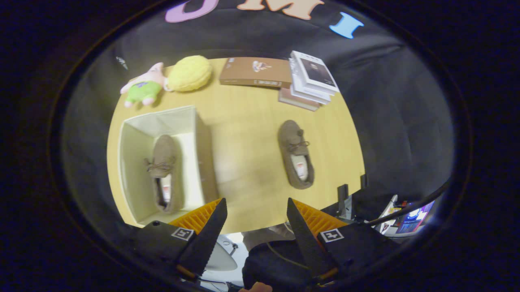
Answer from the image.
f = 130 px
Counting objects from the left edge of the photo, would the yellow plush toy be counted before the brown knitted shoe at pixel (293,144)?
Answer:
yes
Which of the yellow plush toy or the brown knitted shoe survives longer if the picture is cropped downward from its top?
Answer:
the brown knitted shoe
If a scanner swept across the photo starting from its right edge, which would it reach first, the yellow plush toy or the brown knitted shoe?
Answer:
the brown knitted shoe
